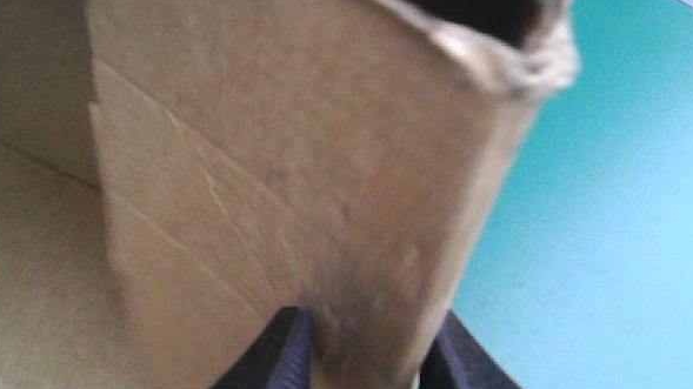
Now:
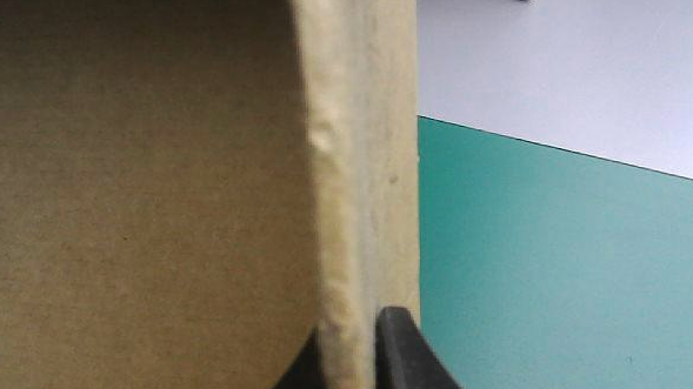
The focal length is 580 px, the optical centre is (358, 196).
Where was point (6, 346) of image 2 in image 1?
out of view
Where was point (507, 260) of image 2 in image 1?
[658, 219]
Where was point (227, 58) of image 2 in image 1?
out of view
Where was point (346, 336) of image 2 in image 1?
moved
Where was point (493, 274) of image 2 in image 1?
[623, 233]
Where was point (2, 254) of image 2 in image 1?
out of view
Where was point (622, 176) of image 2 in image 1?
out of view
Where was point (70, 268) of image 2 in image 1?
out of view
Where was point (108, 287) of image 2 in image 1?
out of view
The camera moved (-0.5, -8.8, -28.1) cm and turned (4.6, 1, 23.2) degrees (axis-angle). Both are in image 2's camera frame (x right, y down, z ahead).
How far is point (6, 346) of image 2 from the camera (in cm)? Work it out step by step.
In image 1: out of view, so can't triangulate
Estimated depth ≈ 22.3 cm
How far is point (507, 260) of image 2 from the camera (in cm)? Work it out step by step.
In image 1: (658, 219)
Lens distortion: small
Corrected for the turn = (658, 219) rotated by (-4.6, -1, -23.2) degrees = (639, 147)
Parallax in x = 639 - 507 = 132 px
Pixels from centre = 639 - 358 = 281 px
Depth = (focal length * move right - pixels from centre * move ahead) / parallax = (580 * (-0.5) - 281 * (-28.1)) / 132 = (-290 - (-7896.1)) / 132 = 7606.1 / 132 = 57.6 cm
